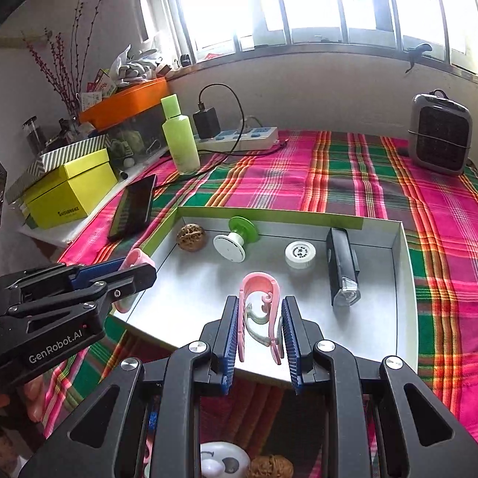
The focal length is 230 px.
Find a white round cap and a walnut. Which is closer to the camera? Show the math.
White round cap: at (299, 253), depth ≈ 19.2 cm
Walnut: at (191, 238), depth ≈ 22.7 cm
Compare the depths: 19.2 < 22.7
Answer: white round cap
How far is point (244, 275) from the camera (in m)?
0.210
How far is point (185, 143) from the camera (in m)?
0.359
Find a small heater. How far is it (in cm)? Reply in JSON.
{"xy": [436, 136], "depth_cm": 24.7}
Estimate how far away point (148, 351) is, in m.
0.168
